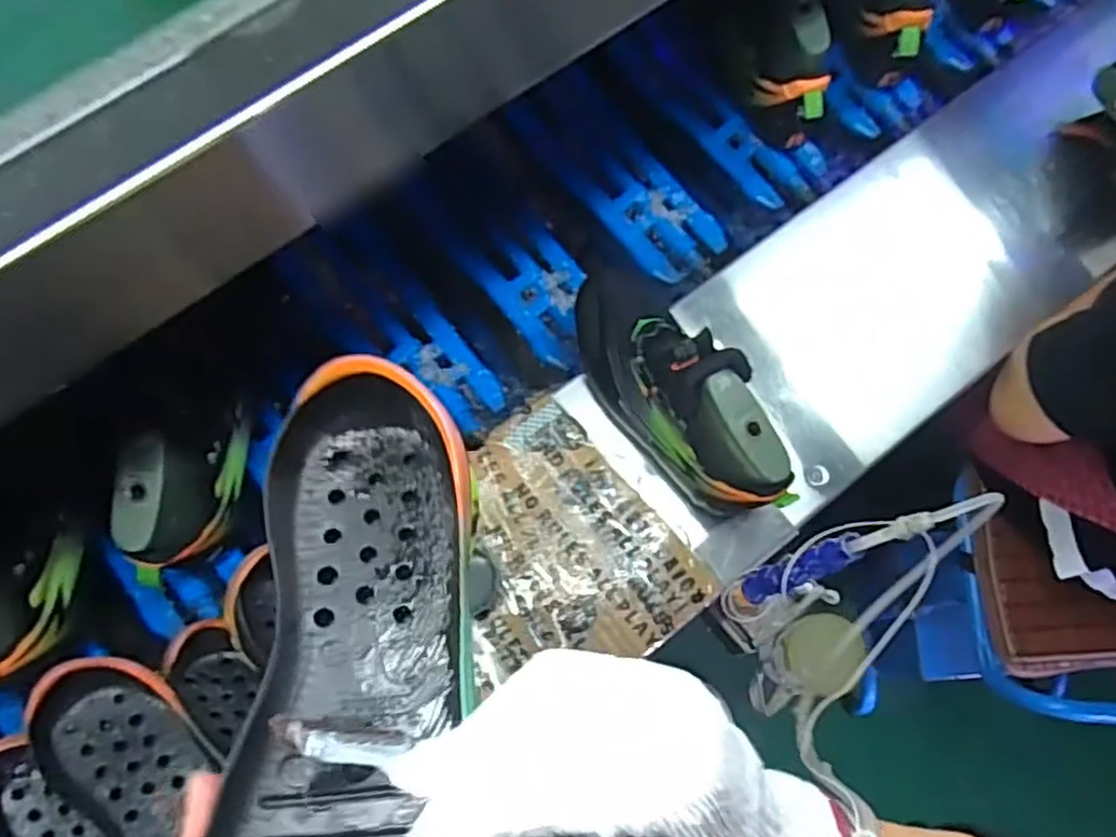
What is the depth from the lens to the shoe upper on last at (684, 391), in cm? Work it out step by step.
Edges: (584, 278), (789, 500)
True size across the view: about 24.9 cm
Size in the image = sqrt((789 - 584)^2 + (500 - 278)^2) = 302 px
Focal length: about 750 px
Depth = focal length * true size / size in the image = 750 * 24.9 / 302 = 61.8 cm
